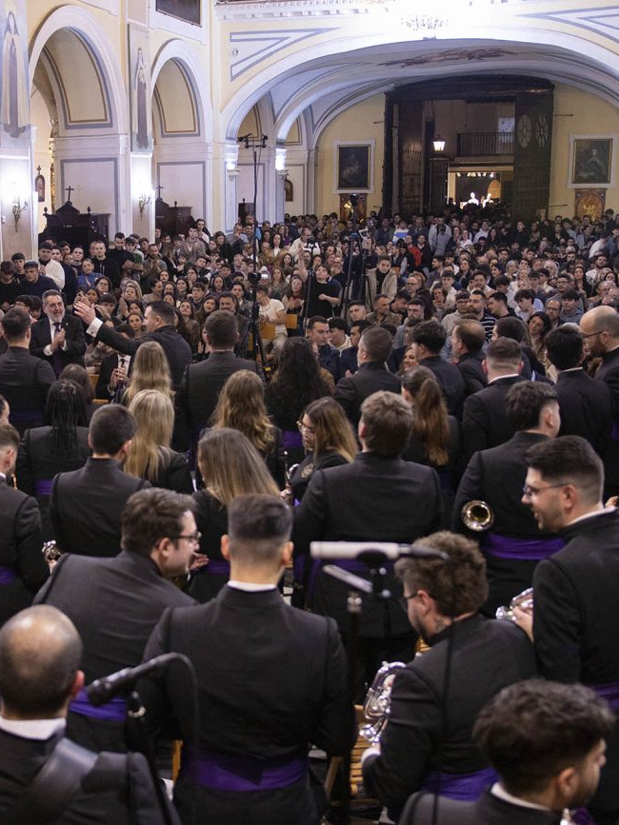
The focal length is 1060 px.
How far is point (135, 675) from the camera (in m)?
2.100
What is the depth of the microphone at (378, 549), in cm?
235.0
